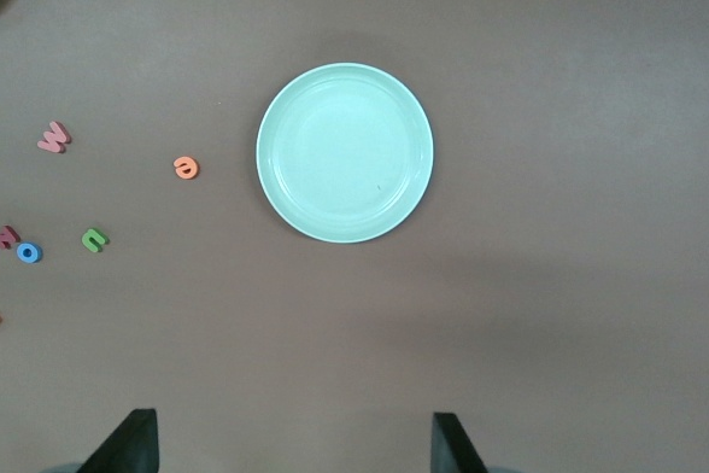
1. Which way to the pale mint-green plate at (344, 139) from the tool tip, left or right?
The answer is right.
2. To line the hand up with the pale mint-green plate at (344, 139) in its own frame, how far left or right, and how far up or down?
Shift 3.1 centimetres to the right and 14.6 centimetres up.
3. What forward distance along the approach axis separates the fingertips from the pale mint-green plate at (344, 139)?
About 39.2 centimetres along the axis.
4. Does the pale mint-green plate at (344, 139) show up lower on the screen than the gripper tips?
No.
